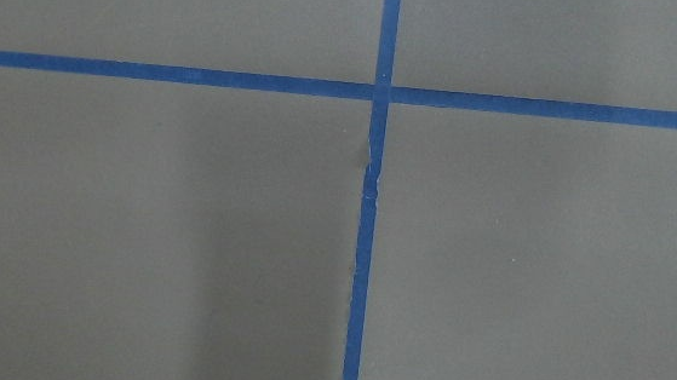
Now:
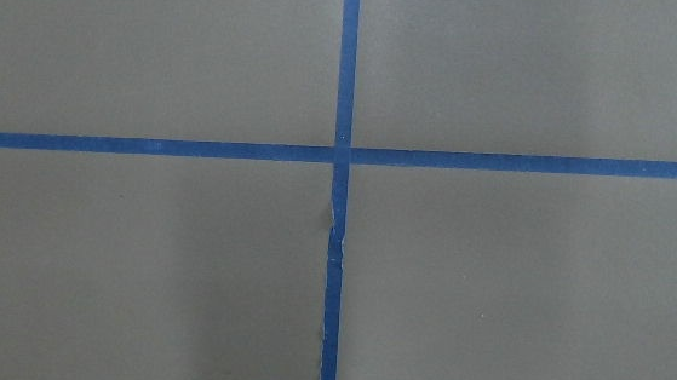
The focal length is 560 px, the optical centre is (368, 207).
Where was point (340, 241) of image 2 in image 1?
[376, 179]
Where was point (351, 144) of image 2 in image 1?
[392, 83]
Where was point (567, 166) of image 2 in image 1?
[609, 115]
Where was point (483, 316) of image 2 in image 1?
[513, 260]
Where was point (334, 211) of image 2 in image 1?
[371, 149]
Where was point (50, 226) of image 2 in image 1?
[88, 151]
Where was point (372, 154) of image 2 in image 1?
[412, 93]
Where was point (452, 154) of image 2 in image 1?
[493, 97]
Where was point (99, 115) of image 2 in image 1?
[139, 41]
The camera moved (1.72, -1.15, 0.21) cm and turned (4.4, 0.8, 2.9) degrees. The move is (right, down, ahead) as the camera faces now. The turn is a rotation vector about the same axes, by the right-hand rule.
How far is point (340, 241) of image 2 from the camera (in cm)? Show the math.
In image 1: (376, 179)
Lens distortion: small
Without the rotation = (376, 179) rotated by (-4.4, -0.8, -2.9) degrees = (368, 222)
Shift in x = 368 - 340 = 28 px
Pixels from centre = 368 - 368 = 0 px
Depth = (focal length * move right - pixels from centre * move ahead) / shift = (560 * 1.72 - 0 * 0.21) / 28 = (963.2 - 0) / 28 = 963.2 / 28 = 34.4 cm
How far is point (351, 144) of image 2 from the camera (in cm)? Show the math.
In image 1: (392, 83)
Lens distortion: small
Without the rotation = (392, 83) rotated by (-4.4, -0.8, -2.9) degrees = (379, 127)
Shift in x = 379 - 351 = 28 px
Pixels from centre = 379 - 368 = 11 px
Depth = (focal length * move right - pixels from centre * move ahead) / shift = (560 * 1.72 - 11 * 0.21) / 28 = (963.2 - 2.31) / 28 = 960.89 / 28 = 34.3 cm
